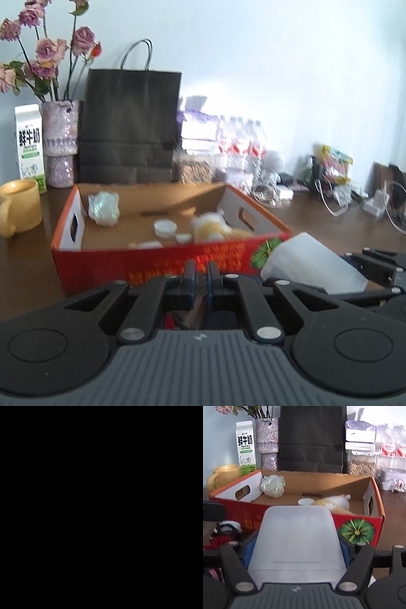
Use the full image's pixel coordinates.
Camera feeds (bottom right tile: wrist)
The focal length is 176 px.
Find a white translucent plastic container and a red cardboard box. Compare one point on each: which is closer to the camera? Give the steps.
White translucent plastic container: pixel (297, 526), depth ≈ 11.8 cm
Red cardboard box: pixel (358, 519), depth ≈ 24.5 cm
Compare the depths: 11.8 < 24.5
Closer to the camera: white translucent plastic container
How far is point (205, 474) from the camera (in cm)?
110.8
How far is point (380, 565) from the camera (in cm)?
8.4
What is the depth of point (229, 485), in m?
0.392
